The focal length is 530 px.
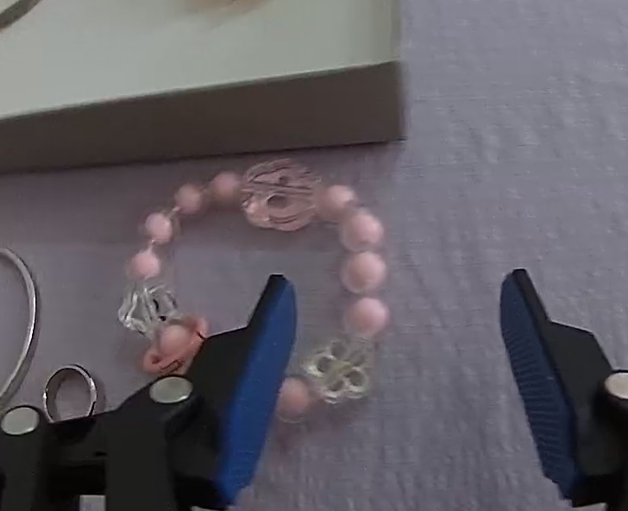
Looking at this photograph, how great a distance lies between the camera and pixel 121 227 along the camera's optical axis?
0.573 ft

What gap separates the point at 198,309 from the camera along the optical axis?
15.5cm

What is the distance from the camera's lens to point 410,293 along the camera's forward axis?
0.474ft

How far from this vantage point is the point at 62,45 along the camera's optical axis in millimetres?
235

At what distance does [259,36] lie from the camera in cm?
20.4

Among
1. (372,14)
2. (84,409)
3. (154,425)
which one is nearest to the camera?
(154,425)

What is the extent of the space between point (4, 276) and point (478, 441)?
0.167 meters

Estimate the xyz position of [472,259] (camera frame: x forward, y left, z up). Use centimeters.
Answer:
(14.5, -4.4, -0.2)

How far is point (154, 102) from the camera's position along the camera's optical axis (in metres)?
0.153

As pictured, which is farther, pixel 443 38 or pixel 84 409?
pixel 443 38

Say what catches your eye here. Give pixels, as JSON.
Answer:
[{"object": "pink bead bracelet", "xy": [263, 282]}]

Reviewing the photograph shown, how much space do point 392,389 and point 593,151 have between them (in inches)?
3.87

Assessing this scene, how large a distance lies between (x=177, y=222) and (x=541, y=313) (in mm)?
118

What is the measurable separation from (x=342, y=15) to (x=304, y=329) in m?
0.129

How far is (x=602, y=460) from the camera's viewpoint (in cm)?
6.4

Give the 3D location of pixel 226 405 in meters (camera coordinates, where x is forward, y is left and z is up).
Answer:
(0.082, 0.014, -0.024)

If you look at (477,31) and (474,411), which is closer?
(474,411)

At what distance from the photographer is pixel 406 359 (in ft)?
0.448
